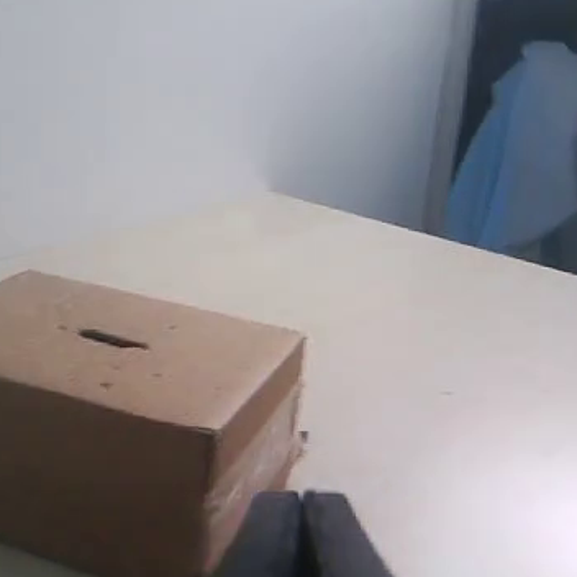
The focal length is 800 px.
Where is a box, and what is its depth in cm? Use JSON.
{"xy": [94, 428], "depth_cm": 37.7}
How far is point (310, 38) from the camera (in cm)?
106.6
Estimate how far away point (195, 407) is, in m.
0.378
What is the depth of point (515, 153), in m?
1.548
